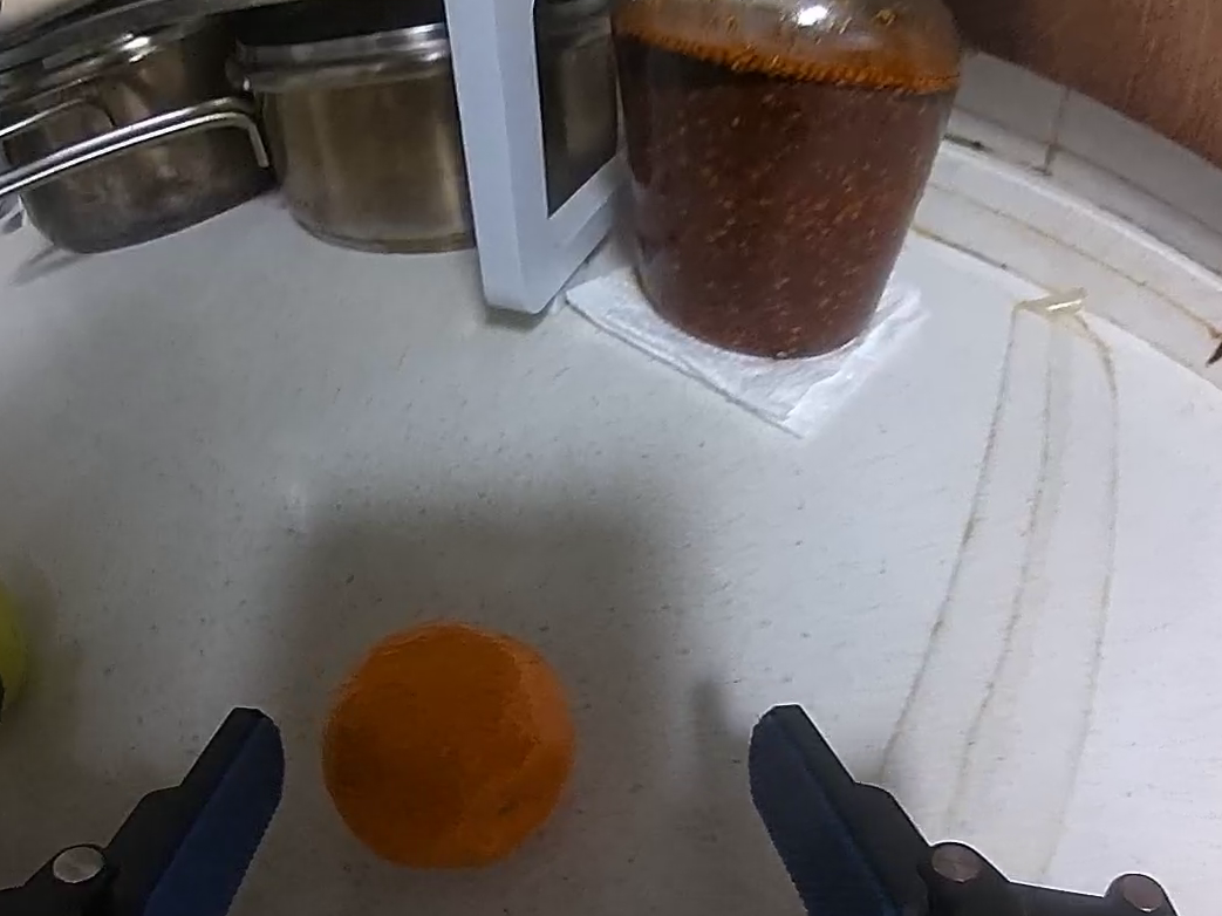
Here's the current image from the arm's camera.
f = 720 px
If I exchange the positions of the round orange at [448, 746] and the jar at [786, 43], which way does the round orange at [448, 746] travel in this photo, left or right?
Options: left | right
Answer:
right
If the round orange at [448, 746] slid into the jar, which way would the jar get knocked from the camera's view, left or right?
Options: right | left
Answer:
right
